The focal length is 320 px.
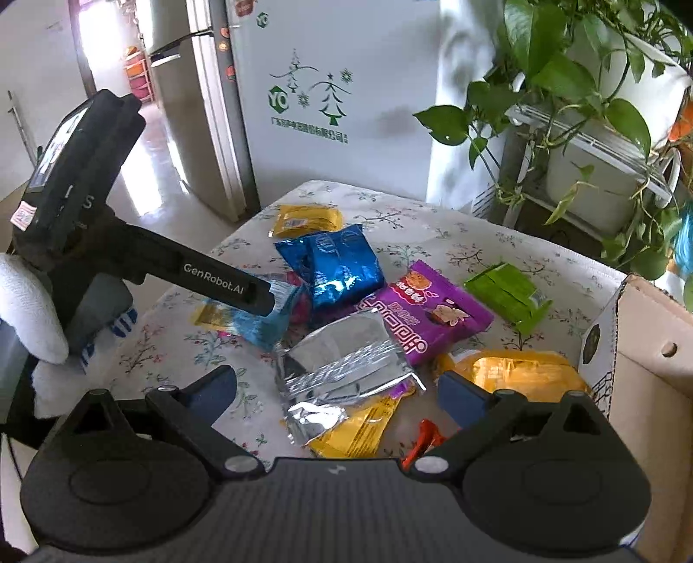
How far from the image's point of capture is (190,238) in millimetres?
872

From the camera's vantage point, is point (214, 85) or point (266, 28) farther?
point (214, 85)

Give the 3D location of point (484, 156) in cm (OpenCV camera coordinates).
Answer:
(25.2, -23.7, 47.0)

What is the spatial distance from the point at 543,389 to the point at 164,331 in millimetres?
320

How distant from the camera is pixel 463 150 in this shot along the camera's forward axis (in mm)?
410

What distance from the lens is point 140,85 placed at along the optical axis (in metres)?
3.02

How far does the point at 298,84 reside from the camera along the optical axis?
45.7 cm

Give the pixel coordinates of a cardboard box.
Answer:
[650,372]

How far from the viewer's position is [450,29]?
24.9cm

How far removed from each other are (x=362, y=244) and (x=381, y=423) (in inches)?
5.78

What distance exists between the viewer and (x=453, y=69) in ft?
0.96

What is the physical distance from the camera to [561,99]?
0.798ft

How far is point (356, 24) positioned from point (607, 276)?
1.514 feet

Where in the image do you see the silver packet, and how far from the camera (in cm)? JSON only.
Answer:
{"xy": [341, 364], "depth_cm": 19.1}

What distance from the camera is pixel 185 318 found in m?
0.29

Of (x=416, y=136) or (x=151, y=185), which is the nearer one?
(x=416, y=136)

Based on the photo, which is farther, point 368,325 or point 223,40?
point 223,40

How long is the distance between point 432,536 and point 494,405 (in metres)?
0.06

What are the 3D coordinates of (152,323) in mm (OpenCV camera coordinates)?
(-184, 28, 286)

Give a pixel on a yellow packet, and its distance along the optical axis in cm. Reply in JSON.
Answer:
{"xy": [359, 428], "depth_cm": 19.6}
